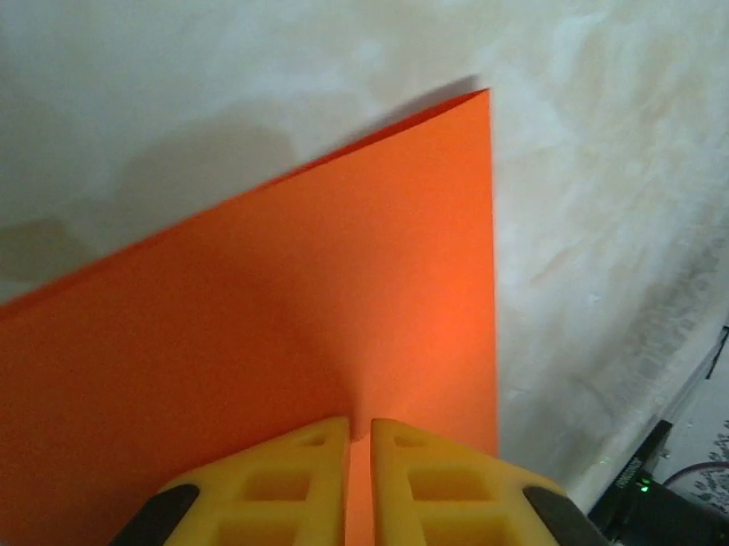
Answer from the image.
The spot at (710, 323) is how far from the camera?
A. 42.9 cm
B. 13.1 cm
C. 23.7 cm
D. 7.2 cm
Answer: A
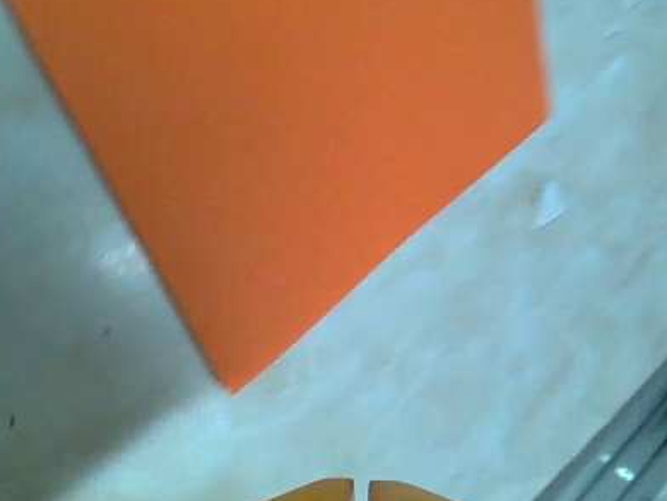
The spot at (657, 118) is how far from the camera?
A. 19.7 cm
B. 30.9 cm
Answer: A
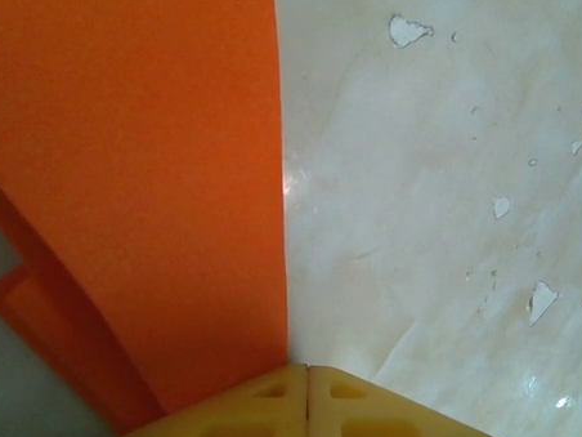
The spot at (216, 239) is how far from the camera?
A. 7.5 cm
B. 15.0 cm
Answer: A
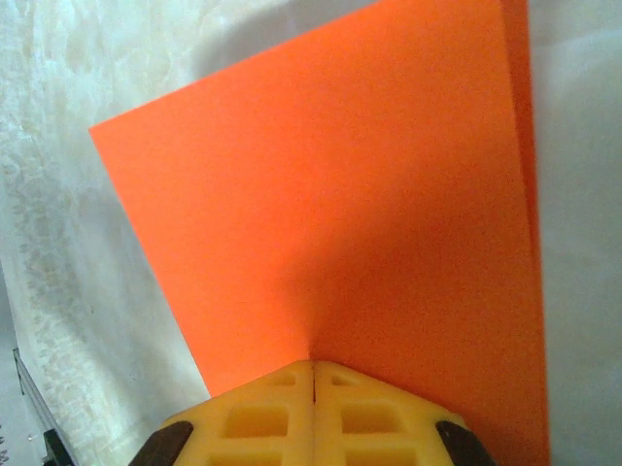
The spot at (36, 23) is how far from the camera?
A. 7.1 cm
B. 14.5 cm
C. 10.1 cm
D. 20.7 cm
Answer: D
